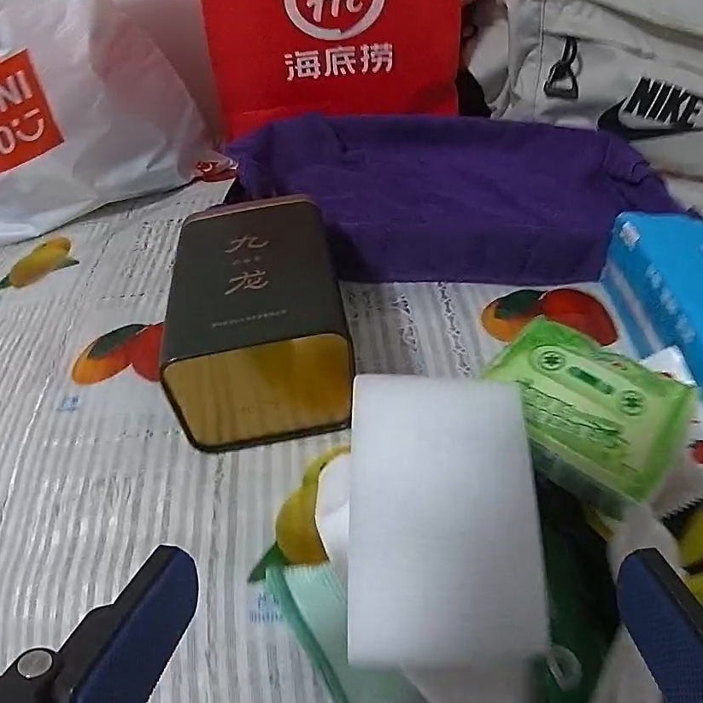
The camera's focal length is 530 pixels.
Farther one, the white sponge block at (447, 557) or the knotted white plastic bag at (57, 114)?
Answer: The knotted white plastic bag
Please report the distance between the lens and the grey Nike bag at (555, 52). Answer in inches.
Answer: Roughly 15.7in
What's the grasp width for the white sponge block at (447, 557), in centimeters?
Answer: Roughly 4.8cm
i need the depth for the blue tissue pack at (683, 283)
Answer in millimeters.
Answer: Roughly 237mm
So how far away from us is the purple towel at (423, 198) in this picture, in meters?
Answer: Roughly 0.379m
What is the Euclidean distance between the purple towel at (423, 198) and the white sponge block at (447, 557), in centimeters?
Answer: Roughly 31.9cm
